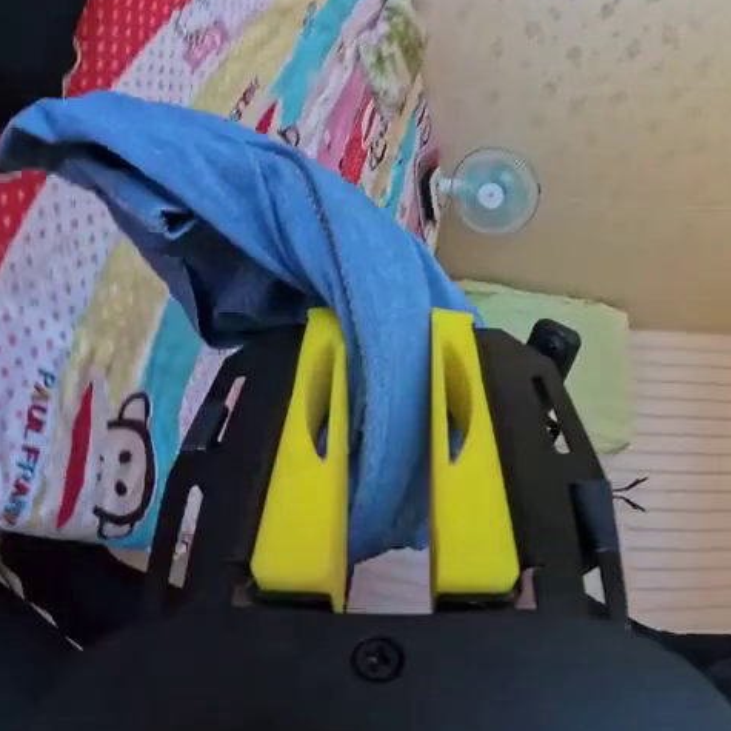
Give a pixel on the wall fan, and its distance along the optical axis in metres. column 491, row 190, 1.49 meters
